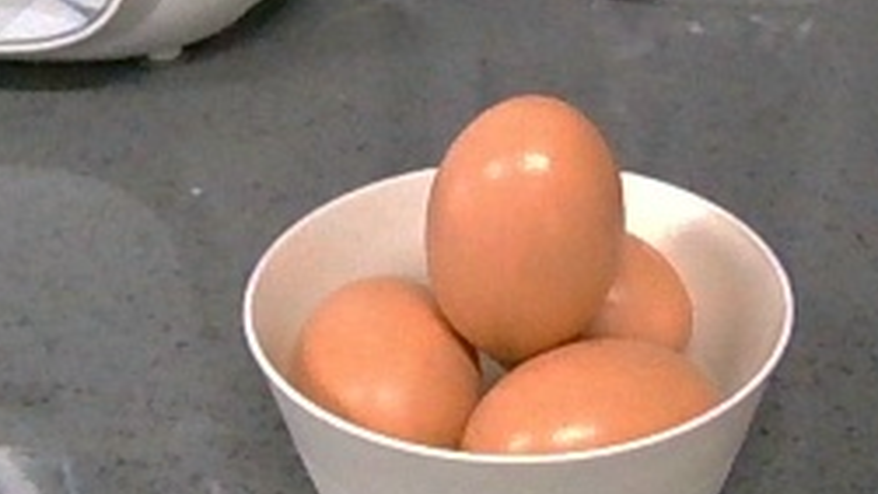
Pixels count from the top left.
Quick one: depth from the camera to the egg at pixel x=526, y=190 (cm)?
28.4 cm
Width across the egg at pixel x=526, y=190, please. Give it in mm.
41 mm
